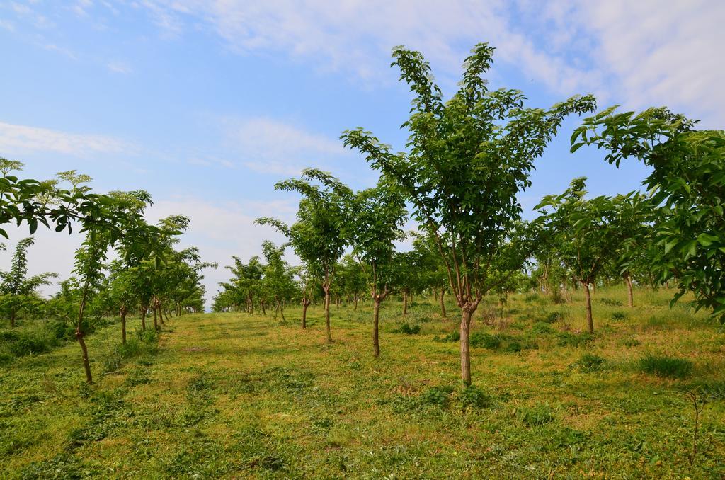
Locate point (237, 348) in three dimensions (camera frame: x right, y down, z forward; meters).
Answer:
(-6.58, 5.72, 18.70)

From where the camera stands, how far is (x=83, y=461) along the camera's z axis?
643 centimetres

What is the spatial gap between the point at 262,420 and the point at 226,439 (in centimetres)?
121

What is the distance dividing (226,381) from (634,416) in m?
11.4

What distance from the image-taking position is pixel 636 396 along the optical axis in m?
8.76

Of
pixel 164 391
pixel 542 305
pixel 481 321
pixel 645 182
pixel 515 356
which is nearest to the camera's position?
pixel 645 182

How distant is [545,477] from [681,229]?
4222 millimetres

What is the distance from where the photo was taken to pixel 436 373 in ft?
40.9

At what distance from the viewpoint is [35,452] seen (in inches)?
266

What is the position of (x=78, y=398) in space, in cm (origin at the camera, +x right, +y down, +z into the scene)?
(-810, 451, 1012)

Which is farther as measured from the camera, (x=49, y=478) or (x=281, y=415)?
(x=281, y=415)

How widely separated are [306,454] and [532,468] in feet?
12.8

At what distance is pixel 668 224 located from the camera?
12.5 ft

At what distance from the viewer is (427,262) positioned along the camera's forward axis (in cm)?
2017

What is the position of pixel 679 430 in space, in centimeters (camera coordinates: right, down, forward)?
(599, 361, 671)

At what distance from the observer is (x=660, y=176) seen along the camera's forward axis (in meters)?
3.98

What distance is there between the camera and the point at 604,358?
40.4 ft

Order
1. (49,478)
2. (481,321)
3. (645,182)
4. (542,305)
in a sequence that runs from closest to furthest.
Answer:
(645,182) → (49,478) → (481,321) → (542,305)

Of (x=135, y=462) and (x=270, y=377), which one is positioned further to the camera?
(x=270, y=377)

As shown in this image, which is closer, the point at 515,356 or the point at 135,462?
the point at 135,462

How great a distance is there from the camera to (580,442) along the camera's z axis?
6496mm

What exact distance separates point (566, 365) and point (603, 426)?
5.79 m

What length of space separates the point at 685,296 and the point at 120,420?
39.5 m
